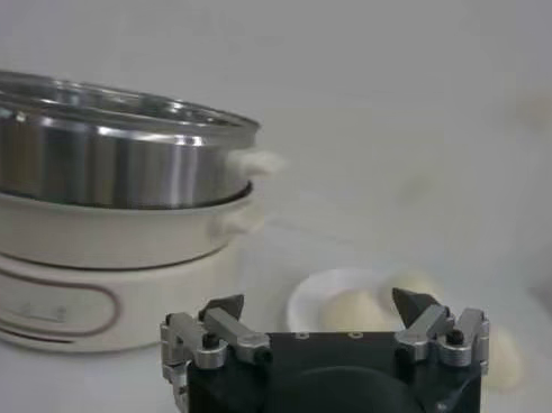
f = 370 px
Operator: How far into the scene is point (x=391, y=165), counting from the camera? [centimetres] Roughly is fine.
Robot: 69 cm
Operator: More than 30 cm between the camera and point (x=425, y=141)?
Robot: Yes
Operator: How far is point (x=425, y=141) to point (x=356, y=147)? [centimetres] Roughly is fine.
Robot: 13 cm
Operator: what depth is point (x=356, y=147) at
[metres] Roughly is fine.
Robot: 0.70 m
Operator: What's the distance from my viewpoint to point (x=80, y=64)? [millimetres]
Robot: 804 mm
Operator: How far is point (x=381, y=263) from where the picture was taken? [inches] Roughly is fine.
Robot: 27 in
